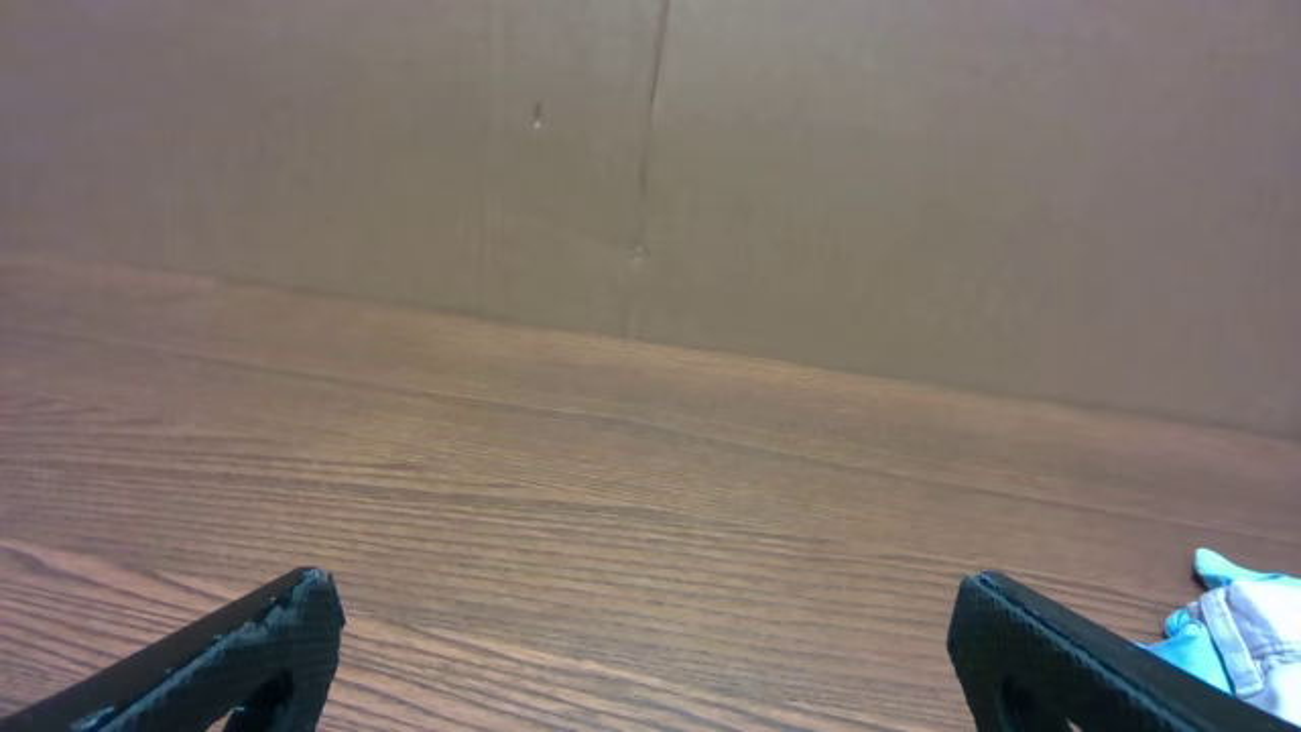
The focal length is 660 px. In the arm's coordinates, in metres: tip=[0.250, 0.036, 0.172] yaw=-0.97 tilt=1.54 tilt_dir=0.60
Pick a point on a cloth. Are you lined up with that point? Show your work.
Cloth: pixel (1230, 641)
Where the gripper would land if lowered vertically: below the picture
Gap right in the picture: about 0.293 m
Gap up in the picture: about 0.155 m
Picture right, in the arm's axes = (cos(yaw), sin(yaw)) = (cos(-0.97), sin(-0.97)) = (0.565, -0.825)
Picture up, in the arm's axes = (-sin(yaw), cos(yaw)) = (0.825, 0.565)
Move = gap right * picture right + gap up * picture up = 0.293 * (0.565, -0.825) + 0.155 * (0.825, 0.565) = (0.293, -0.154) m
New position = tip + move = (0.250, 0.036) + (0.293, -0.154) = (0.543, -0.118) m
Distance to move = sqrt(0.293^2 + (-0.154)^2) = 0.331 m
Lined up (within 0.02 m)? 0.331 >= 0.02, so no
